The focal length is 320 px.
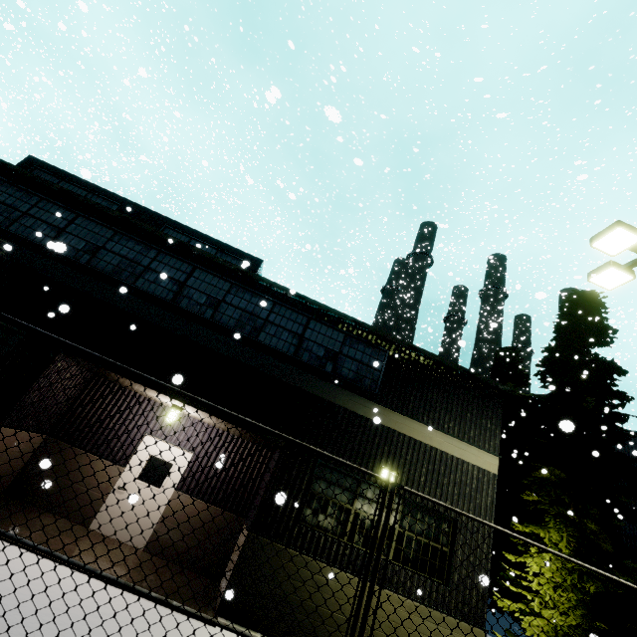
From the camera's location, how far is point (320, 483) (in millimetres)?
8109

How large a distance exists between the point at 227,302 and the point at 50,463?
696cm

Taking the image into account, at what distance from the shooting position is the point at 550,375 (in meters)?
19.4

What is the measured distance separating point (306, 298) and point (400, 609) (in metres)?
8.07

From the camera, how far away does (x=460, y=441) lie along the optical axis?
925 cm

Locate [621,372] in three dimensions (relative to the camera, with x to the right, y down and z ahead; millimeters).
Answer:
(16414, 2938, 17250)

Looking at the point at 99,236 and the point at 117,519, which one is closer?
the point at 117,519

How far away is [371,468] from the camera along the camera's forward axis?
839 cm

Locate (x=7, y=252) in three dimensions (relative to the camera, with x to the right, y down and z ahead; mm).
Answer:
(-8492, -1807, 8695)

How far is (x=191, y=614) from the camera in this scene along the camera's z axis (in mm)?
2688

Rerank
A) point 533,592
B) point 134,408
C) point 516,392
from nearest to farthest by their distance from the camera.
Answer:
point 134,408
point 533,592
point 516,392

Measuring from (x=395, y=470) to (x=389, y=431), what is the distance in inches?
38.7

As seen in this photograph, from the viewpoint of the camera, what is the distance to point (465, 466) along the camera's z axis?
8969 mm

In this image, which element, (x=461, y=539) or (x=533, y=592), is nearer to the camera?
(x=461, y=539)

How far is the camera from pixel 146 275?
9.45 meters

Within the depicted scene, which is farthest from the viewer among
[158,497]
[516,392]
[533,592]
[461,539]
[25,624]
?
[516,392]

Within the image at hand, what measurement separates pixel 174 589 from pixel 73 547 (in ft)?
7.62

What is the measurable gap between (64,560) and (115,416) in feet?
25.4

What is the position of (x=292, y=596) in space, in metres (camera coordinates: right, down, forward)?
(-0.57, 6.03, 6.91)

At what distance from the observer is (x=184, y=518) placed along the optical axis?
870 cm

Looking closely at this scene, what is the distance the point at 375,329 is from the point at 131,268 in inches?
299

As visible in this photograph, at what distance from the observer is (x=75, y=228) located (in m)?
9.59

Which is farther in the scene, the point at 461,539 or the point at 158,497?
the point at 158,497
